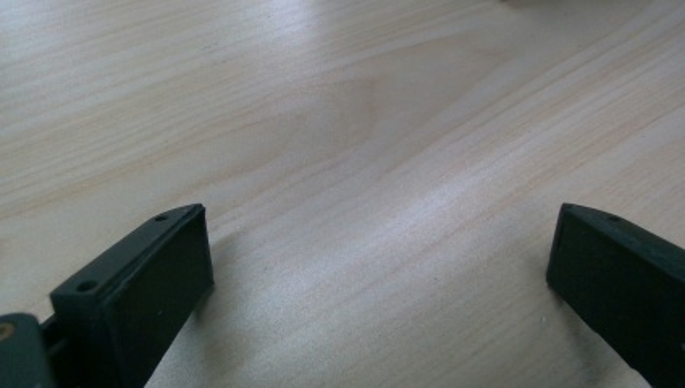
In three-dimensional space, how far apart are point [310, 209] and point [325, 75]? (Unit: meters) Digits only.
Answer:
0.05
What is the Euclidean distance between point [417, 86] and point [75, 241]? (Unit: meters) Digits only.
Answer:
0.12
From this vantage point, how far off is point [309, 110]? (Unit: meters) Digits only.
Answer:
0.12
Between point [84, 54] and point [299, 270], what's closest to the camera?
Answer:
point [299, 270]
